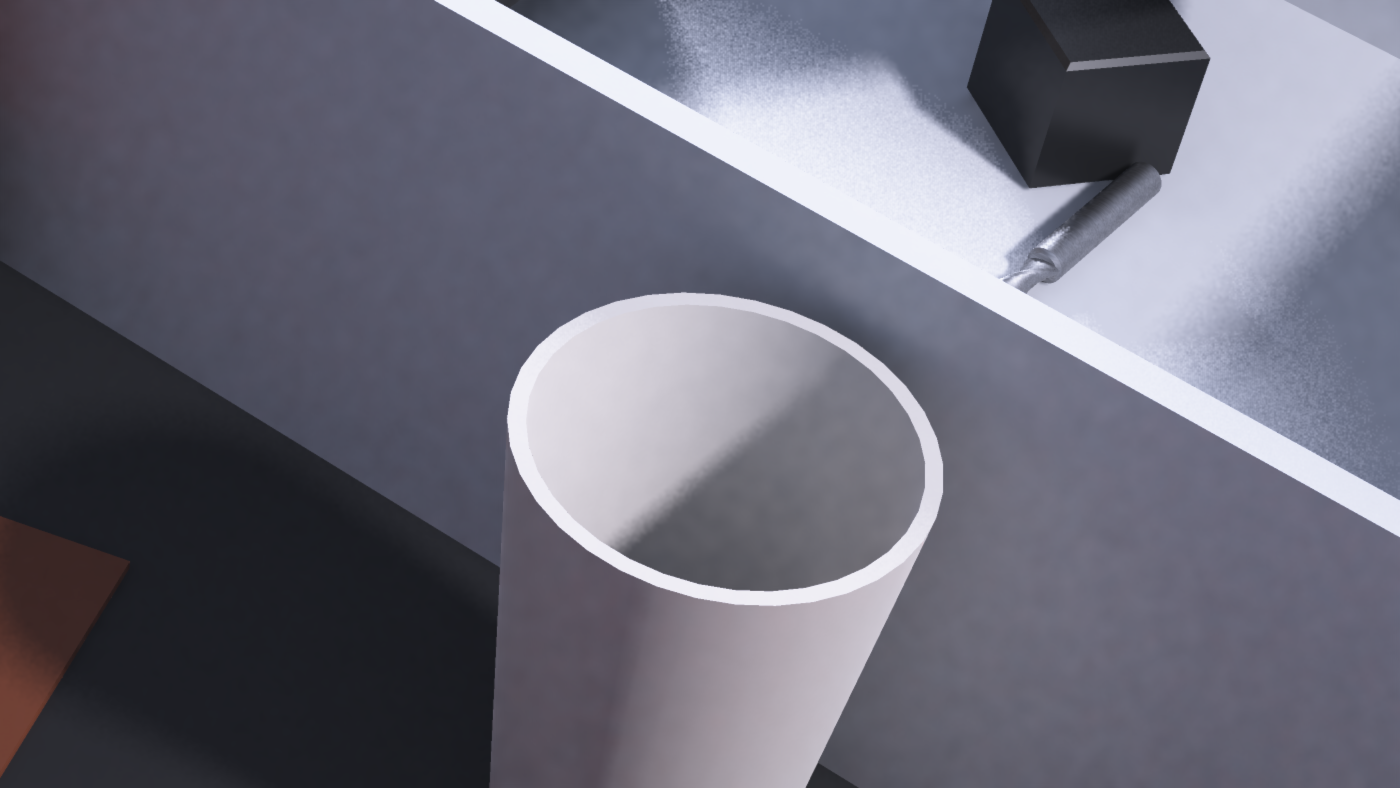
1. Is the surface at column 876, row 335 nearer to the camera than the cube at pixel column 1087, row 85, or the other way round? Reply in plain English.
The nearer one is the surface at column 876, row 335.
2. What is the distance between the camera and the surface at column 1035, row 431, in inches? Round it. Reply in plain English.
It's about 22 inches away.
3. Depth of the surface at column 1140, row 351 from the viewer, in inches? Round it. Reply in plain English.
It's roughly 29 inches from the lens.
